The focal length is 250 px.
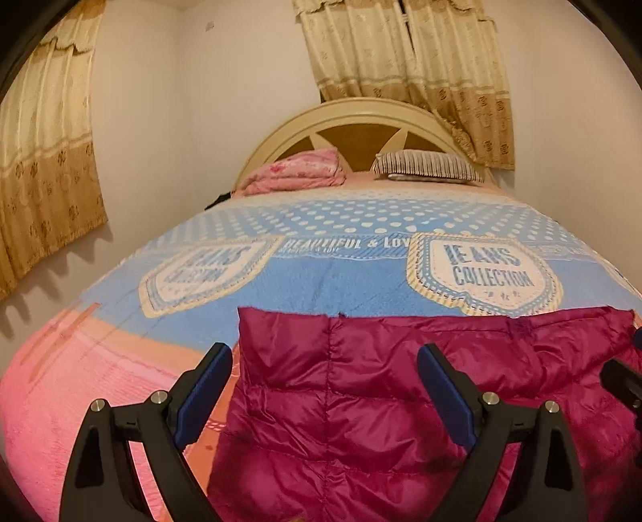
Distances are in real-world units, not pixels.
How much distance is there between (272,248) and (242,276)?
12.3 centimetres

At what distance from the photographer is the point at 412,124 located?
1307mm

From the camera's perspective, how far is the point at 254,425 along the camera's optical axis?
0.564 ft

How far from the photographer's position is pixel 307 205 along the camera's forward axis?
0.851 m

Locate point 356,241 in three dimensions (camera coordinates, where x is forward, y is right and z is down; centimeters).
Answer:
(52.4, 7.1, -7.2)

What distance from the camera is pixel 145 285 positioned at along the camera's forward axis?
448 millimetres

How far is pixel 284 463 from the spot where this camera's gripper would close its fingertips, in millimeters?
113

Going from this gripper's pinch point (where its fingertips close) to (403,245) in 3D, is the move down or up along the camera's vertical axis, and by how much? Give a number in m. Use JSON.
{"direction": "up", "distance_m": 0.097}

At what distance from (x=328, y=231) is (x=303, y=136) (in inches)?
48.92

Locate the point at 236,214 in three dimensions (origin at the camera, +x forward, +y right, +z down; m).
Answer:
(0.901, -0.337, -0.238)

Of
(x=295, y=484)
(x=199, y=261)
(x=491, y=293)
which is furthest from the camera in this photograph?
(x=199, y=261)

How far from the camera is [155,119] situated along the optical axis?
4.186 feet

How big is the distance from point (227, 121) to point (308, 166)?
3.219 feet

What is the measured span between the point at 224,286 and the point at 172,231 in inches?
24.67

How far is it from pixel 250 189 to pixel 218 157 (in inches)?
32.00

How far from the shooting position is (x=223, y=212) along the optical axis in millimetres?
971

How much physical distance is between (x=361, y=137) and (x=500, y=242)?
1.276m

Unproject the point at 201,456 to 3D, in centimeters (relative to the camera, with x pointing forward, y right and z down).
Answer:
(15.0, -10.4, 15.5)

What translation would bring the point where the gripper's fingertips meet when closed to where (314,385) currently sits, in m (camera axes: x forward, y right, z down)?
(0.045, -0.006, 0.049)

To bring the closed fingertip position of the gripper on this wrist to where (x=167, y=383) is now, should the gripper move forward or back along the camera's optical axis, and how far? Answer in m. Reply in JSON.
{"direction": "forward", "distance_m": 0.093}

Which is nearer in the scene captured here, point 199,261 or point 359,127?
point 199,261

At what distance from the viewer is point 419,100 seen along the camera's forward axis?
48.18 inches

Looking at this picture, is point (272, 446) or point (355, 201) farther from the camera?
point (355, 201)

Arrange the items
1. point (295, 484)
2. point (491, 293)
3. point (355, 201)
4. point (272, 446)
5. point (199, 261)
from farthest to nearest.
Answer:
point (355, 201) > point (199, 261) > point (491, 293) > point (272, 446) > point (295, 484)

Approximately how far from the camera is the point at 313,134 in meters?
1.476

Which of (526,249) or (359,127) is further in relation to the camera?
(359,127)

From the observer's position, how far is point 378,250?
478 millimetres
